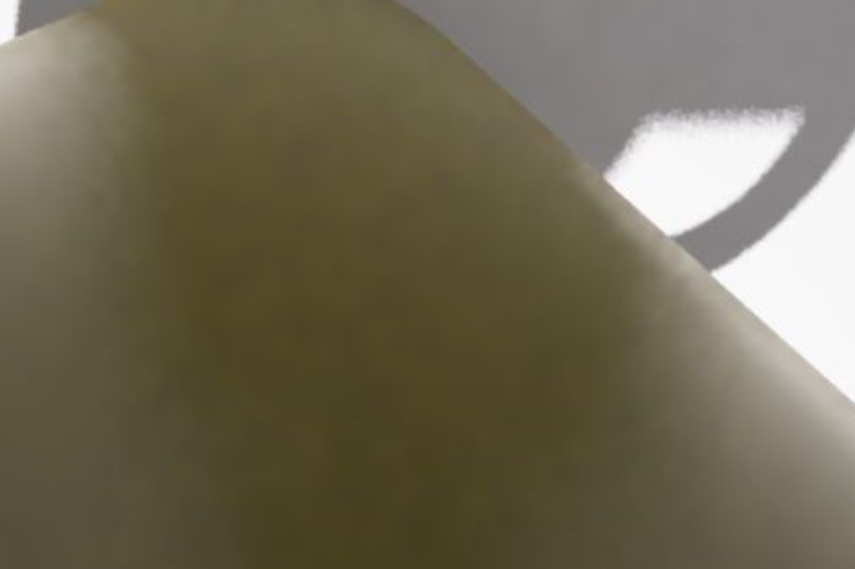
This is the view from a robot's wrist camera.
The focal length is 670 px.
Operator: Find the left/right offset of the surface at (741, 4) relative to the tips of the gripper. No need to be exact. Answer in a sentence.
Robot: Lining my fingers up with the surface at (741, 4) takes a sideways move of 7 centimetres to the right.
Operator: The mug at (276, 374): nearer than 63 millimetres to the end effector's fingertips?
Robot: No
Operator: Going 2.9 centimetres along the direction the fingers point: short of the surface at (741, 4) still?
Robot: No
